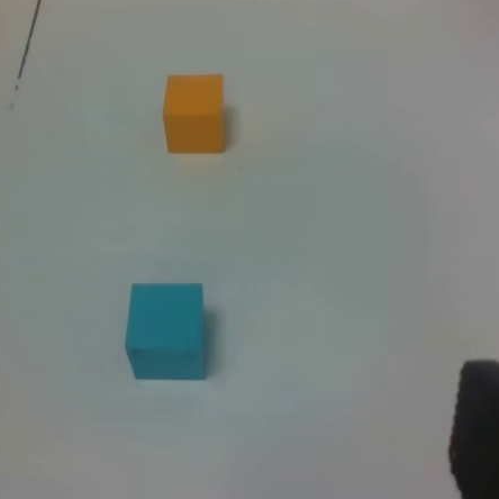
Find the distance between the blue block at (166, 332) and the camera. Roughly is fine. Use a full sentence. The estimated depth of the blue block at (166, 332) from the camera is 36 cm.
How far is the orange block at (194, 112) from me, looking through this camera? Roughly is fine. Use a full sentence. From where the picture was taken, the orange block at (194, 112) is about 47 cm away.
